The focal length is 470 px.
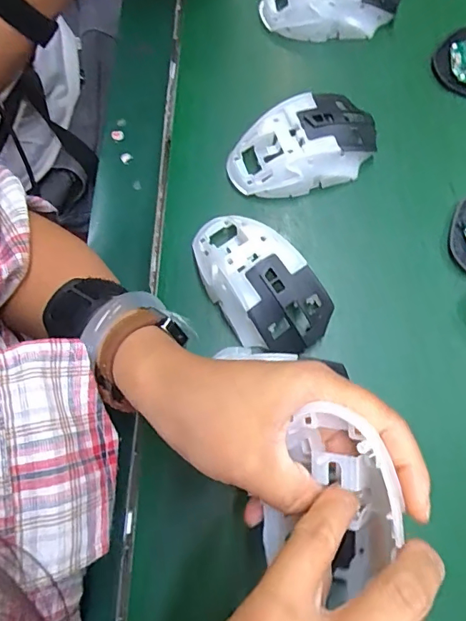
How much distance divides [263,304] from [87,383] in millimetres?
122

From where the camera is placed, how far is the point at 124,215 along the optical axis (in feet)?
1.18

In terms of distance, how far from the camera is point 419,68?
394 mm

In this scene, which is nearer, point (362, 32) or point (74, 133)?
point (362, 32)

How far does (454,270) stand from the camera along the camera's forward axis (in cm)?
34.5

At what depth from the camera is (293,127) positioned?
1.127 feet

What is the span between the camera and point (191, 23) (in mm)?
418

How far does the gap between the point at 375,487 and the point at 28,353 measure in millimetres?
177

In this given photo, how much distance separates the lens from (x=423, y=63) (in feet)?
1.29

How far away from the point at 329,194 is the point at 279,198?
0.04m

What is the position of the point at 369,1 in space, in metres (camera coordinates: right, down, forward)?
(0.111, -0.253, 0.387)

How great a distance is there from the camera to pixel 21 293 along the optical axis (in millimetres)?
286

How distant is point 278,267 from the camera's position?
0.31 meters

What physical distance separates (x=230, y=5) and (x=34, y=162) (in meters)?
0.27

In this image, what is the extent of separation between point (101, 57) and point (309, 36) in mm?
295

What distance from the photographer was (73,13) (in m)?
0.60

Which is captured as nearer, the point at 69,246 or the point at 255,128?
the point at 69,246

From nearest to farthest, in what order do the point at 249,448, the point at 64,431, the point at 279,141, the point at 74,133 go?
the point at 249,448 → the point at 64,431 → the point at 279,141 → the point at 74,133

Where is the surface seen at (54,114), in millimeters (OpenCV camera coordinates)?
(-209, -229, 555)

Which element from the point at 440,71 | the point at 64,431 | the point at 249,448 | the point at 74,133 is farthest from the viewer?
the point at 74,133

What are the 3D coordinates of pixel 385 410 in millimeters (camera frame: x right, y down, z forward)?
(66, 43, 206)

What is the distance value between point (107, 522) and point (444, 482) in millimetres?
212

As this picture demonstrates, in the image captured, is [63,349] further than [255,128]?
No
